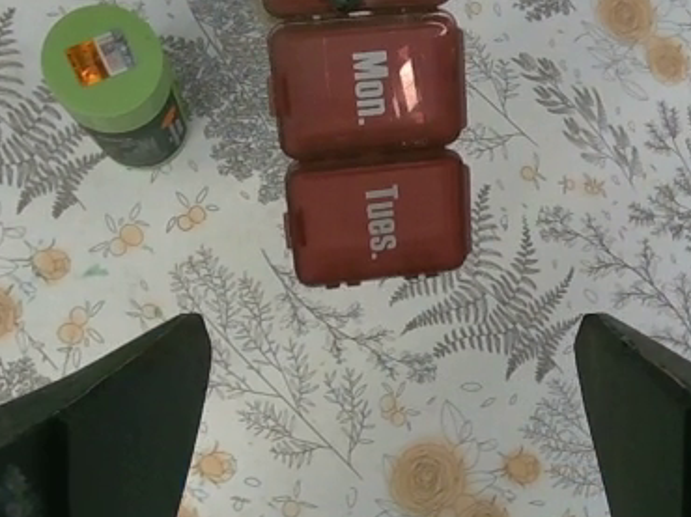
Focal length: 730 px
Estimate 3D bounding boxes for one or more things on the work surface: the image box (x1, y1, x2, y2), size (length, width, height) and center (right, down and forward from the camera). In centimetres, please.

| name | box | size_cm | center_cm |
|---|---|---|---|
| green round container | [41, 4, 187, 168] | [5.3, 4.7, 10.7] | [-10.5, -7.5, 36.2] |

